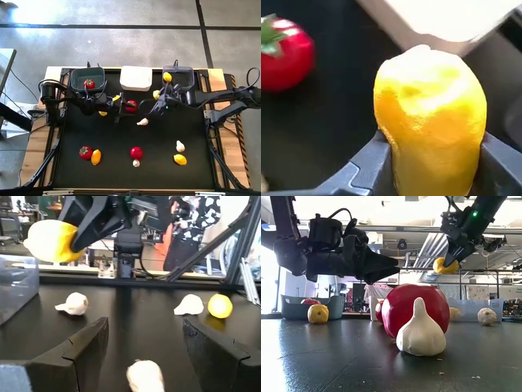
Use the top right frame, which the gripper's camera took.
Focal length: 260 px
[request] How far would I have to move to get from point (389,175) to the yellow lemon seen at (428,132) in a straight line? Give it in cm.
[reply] 2.1 centimeters
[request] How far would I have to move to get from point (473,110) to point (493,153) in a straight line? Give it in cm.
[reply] 1.6 centimeters
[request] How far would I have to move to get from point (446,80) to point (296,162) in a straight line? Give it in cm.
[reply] 20.8 centimeters
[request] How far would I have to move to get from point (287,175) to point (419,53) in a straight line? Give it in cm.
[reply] 20.4 centimeters
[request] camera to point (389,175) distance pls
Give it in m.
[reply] 0.075 meters
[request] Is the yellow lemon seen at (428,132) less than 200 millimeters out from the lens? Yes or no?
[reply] yes
